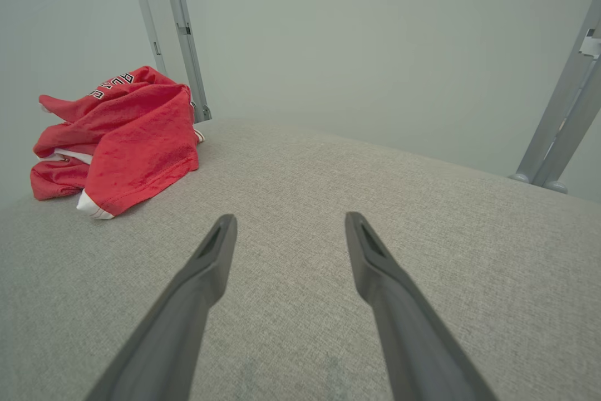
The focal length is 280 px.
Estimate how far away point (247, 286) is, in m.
0.20
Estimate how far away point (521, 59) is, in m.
0.46
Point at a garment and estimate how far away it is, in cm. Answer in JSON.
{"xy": [116, 153], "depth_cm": 30.2}
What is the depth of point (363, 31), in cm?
59.6
